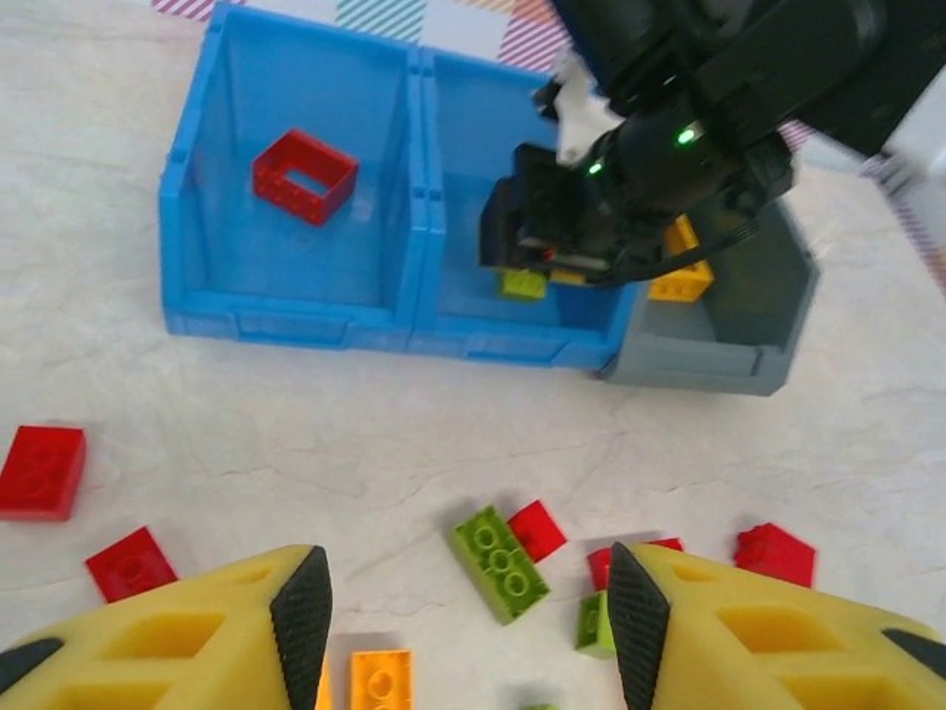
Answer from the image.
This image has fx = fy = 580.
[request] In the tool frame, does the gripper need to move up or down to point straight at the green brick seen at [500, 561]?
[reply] down
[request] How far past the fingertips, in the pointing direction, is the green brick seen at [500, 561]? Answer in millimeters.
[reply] ~197 millimeters
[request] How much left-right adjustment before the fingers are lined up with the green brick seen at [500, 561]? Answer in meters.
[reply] 0.022 meters to the right
